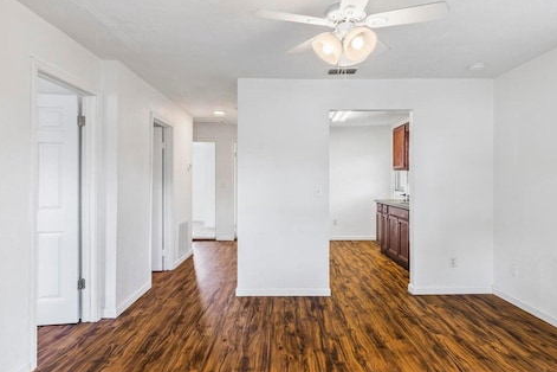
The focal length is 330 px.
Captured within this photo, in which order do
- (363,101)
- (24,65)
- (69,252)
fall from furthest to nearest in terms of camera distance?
(363,101) → (69,252) → (24,65)

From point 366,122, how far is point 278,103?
3.22 meters

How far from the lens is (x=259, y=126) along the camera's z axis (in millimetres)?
3601

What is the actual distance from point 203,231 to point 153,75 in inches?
200

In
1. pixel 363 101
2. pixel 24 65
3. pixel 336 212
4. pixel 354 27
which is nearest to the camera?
pixel 354 27

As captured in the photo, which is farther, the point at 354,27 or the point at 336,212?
the point at 336,212

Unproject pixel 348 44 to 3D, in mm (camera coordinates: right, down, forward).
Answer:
(376, -757, 1710)

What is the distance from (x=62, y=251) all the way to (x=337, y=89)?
3.08 meters

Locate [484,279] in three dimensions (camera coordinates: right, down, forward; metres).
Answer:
(2.31, 1.03, 3.63)

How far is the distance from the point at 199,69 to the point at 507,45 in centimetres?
278

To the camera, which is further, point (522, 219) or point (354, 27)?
point (522, 219)

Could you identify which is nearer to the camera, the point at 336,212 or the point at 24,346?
the point at 24,346

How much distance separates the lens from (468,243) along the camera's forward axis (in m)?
3.61

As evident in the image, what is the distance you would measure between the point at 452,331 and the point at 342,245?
136 inches

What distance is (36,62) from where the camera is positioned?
2.29 m

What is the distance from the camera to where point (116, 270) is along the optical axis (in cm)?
320

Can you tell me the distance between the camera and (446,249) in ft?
11.9

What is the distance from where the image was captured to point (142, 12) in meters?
2.18

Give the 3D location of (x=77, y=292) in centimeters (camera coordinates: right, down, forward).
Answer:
(-175, 92, 303)

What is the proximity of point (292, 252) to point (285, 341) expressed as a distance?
1.12 metres

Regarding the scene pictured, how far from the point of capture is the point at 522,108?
310cm

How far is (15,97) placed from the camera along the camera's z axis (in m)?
2.15

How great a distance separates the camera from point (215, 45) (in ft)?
8.77
